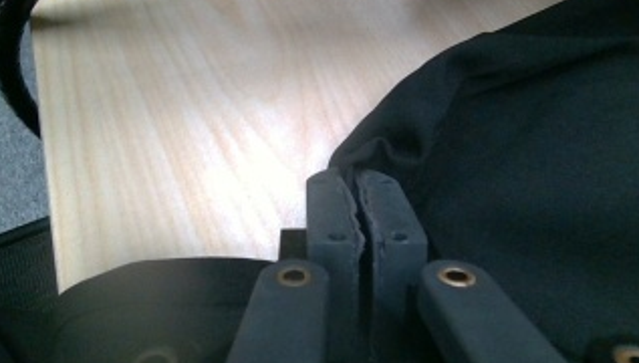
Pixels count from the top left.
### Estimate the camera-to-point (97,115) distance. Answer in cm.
Approx. 15.0 cm.

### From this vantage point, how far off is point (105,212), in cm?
Approx. 13.3 cm.

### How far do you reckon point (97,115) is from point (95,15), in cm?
Approx. 5.1 cm.

